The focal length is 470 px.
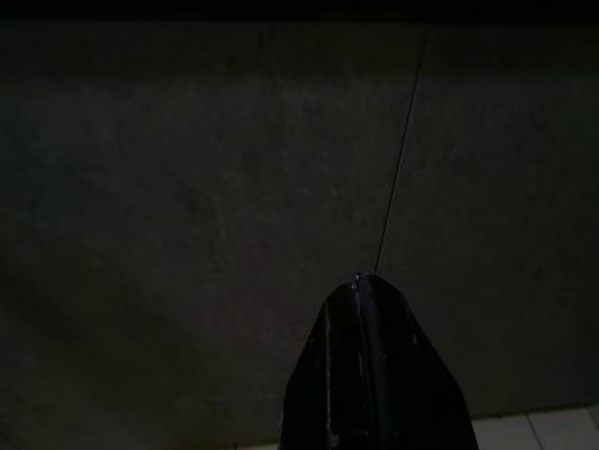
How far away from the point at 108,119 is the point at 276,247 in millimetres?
180

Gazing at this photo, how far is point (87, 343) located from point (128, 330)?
48 mm

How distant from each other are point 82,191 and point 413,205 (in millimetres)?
274

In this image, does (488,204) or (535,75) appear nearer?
(535,75)

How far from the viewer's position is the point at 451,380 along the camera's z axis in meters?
0.07

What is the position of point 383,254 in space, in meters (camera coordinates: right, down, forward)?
(0.082, 0.029, 0.461)

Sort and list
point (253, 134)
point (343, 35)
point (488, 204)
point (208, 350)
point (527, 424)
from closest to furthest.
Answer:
point (343, 35)
point (253, 134)
point (488, 204)
point (208, 350)
point (527, 424)

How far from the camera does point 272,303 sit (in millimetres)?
492

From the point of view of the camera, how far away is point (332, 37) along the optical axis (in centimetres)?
30.6

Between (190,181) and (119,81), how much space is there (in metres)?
0.09

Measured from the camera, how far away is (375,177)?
0.39 metres

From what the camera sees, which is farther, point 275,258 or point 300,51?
point 275,258

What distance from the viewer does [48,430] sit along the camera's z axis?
0.63m

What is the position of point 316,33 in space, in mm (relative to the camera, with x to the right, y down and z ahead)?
(10, -123, 303)

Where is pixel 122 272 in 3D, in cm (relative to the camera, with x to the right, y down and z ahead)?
(-16.1, 4.3, 43.3)

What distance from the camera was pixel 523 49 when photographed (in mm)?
327

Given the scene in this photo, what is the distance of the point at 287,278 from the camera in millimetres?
467

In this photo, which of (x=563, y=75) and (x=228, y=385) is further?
(x=228, y=385)

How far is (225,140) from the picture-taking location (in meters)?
0.35

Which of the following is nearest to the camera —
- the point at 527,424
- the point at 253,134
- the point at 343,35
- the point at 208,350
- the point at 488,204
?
the point at 343,35

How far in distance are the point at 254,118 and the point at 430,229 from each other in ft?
0.67

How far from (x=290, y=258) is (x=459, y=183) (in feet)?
0.55

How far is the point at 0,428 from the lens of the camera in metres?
0.61
